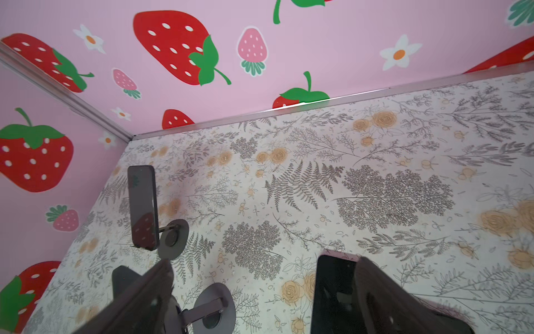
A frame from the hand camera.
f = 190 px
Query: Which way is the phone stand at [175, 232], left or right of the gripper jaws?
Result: Easy: left.
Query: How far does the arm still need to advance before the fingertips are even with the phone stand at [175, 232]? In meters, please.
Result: The phone stand at [175, 232] is 0.25 meters ahead.
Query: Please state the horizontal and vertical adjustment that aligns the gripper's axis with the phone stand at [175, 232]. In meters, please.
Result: It's 0.20 meters to the left and 0.23 meters down in the gripper's frame.
